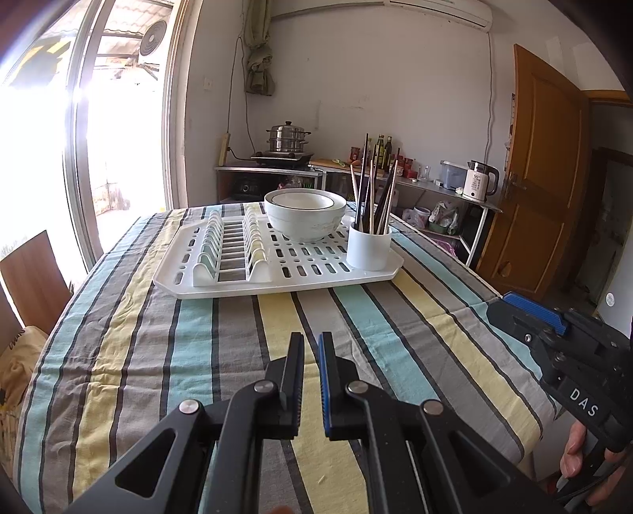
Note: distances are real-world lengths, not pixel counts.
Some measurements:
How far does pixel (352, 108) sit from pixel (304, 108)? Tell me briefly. My estimate is 0.36 metres.
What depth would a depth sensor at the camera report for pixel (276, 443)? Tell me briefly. Around 0.16 metres.
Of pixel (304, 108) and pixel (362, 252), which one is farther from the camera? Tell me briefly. It would be pixel (304, 108).
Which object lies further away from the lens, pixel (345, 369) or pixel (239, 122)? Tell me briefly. Pixel (239, 122) is more distant.
